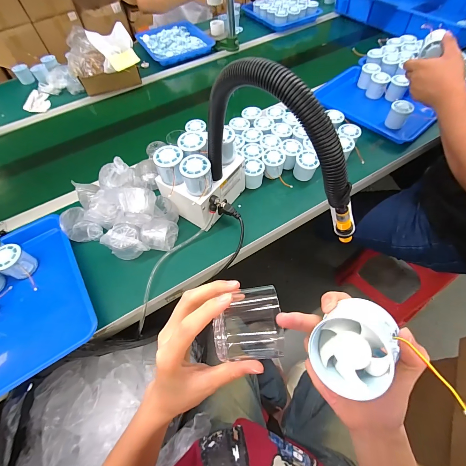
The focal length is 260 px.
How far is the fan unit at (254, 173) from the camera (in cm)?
64.7
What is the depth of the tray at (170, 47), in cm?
115.1
